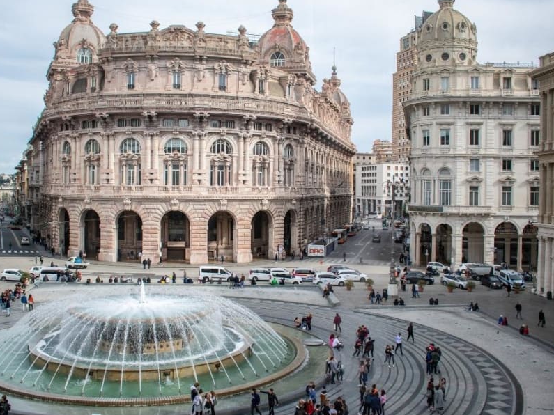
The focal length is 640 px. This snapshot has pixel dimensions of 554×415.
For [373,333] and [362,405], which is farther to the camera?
[373,333]

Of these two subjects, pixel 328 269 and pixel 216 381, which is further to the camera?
pixel 328 269

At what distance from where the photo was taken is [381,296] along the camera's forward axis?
46.5 metres

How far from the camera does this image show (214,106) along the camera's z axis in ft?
209

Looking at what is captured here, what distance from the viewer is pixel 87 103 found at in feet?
214

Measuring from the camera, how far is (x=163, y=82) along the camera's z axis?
64.4 metres

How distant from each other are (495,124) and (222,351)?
43.2m

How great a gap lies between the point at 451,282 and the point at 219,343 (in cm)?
2847

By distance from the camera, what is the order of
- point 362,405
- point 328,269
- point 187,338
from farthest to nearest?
point 328,269, point 187,338, point 362,405

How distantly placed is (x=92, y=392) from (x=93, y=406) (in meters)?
1.40

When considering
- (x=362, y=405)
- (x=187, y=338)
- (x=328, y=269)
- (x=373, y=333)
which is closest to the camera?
(x=362, y=405)

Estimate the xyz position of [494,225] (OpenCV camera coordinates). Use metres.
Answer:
(20.83, 1.69, 62.45)

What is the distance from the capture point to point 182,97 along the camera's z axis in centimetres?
6325

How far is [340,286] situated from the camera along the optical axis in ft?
178

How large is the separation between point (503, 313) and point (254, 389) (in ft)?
74.6

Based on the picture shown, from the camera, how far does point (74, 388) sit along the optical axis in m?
25.7

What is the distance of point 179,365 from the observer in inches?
1076

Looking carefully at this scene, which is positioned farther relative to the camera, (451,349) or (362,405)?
(451,349)

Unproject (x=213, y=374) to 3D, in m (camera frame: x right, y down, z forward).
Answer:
(-2.72, 7.15, 27.55)

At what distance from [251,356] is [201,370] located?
3.35 metres

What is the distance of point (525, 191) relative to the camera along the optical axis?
6234cm

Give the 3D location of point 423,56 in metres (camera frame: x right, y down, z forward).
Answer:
(14.90, -15.46, 65.67)

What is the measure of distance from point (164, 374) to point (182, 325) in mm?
2456
